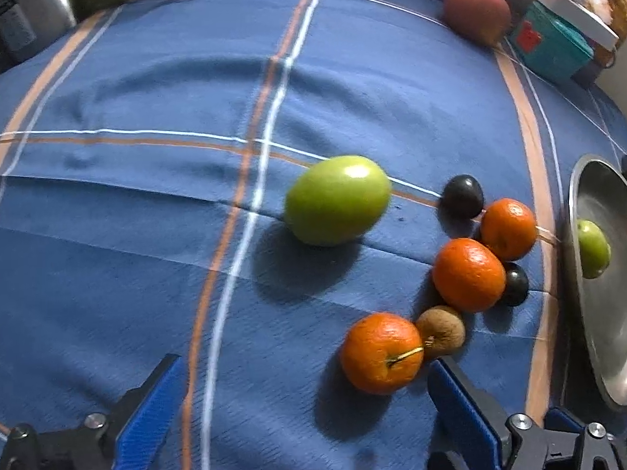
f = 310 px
<question>Leave the leftmost of the two items and take the other. Which one gets taken, the brown kiwi or the green mango?</question>
<answer>the brown kiwi</answer>
<question>Reading this image like a line of Arabic text, which would you reach first, the brown kiwi or the green mango?</question>
<answer>the brown kiwi</answer>
